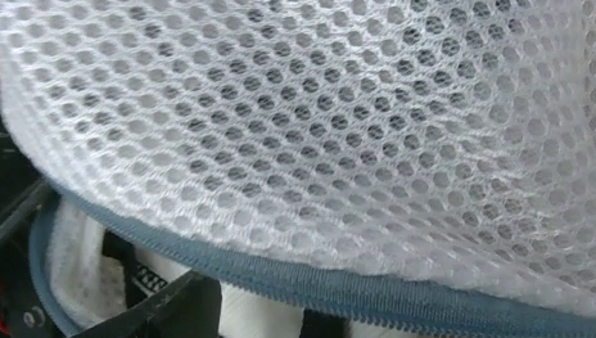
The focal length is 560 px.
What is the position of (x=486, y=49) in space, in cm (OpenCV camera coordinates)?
(3.4, -2.1, 9.9)

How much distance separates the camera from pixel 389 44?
10.0 centimetres

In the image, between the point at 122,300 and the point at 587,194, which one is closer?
the point at 587,194

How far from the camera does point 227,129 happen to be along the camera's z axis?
9.9 centimetres

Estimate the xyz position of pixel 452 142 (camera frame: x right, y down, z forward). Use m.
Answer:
(0.027, -0.005, 0.096)

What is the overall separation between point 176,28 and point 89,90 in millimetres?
19

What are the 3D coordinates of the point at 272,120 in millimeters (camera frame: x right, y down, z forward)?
(-4, -8, 101)

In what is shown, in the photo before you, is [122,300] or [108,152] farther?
[122,300]

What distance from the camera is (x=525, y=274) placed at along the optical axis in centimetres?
8.5

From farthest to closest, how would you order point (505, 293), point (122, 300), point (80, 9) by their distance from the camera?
point (122, 300), point (80, 9), point (505, 293)

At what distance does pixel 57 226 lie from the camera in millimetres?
166

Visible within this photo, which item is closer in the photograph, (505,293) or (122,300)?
(505,293)

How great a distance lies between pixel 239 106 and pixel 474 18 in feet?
0.15

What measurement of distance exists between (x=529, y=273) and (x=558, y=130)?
0.03m

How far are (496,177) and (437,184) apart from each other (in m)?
0.01

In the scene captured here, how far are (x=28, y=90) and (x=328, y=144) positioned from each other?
5.3 centimetres

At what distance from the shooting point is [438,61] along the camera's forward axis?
98 millimetres

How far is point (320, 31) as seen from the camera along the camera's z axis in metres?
0.10

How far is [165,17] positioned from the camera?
106mm

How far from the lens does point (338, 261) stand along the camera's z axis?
0.09 meters

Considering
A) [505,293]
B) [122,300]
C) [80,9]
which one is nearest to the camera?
[505,293]

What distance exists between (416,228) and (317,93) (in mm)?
30

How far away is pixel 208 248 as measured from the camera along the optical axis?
0.09 m
